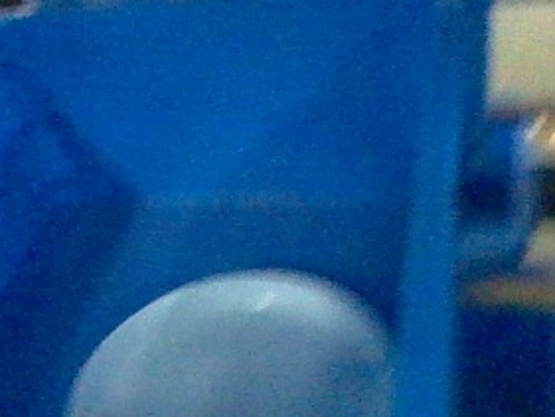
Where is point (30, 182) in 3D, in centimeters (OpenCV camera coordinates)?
(-18.7, -2.0, 58.6)

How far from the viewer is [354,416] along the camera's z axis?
16.93 inches

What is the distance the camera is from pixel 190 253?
0.56 metres

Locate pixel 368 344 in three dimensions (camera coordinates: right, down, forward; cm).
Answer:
(5.1, 7.9, 45.6)

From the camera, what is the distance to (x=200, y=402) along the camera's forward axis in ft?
1.52

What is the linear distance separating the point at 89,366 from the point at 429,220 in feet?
0.81

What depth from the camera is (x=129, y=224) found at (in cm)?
59.3

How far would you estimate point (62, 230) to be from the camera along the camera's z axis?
597 mm

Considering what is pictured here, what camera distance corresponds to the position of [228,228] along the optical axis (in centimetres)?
57.6

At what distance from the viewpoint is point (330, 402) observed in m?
0.44

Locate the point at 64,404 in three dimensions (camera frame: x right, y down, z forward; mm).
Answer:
(-132, 122, 474)

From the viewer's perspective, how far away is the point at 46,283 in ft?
1.82

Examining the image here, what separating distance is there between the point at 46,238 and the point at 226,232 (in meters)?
0.14

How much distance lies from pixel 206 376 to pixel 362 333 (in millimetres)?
97

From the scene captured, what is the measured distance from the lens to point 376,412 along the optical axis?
42.6cm
